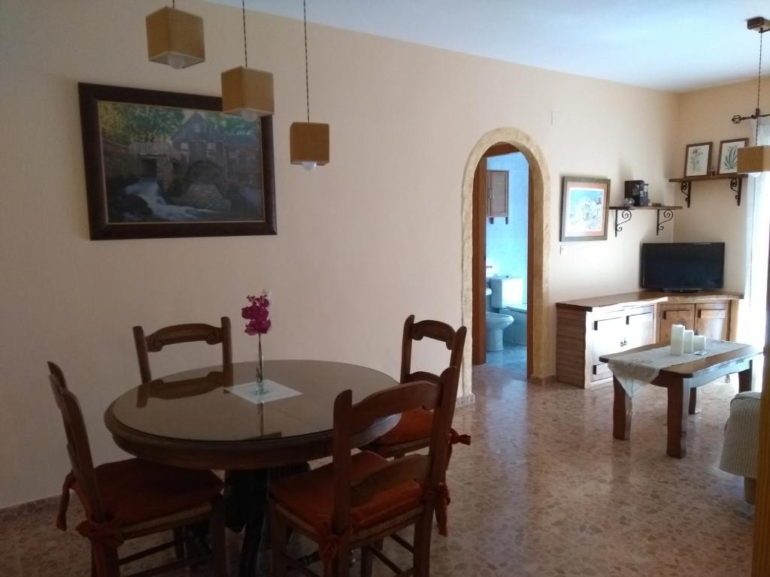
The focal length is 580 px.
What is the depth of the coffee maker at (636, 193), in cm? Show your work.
Opposite edges: (636, 179), (636, 206)
True span ~ 24.9 cm
Span in the image = 206 - 179 = 27 px
Distance from the camera = focal length * true span / span in the image = 580 * 24.9 / 27 = 534.9 cm
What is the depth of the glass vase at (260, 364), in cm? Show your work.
Opposite edges: (258, 334), (261, 394)
True span ~ 24.4 cm
Span in the image = sqrt((261 - 258)**2 + (394 - 334)**2) = 60 px
Distance from the camera = focal length * true span / span in the image = 580 * 24.4 / 60 = 235.9 cm
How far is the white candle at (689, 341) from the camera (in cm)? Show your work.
Opposite edges: (689, 329), (688, 353)
True span ~ 16.0 cm
Span in the image = sqrt((689 - 688)**2 + (353 - 329)**2) = 24 px
Distance from the camera = focal length * true span / span in the image = 580 * 16.0 / 24 = 386.7 cm
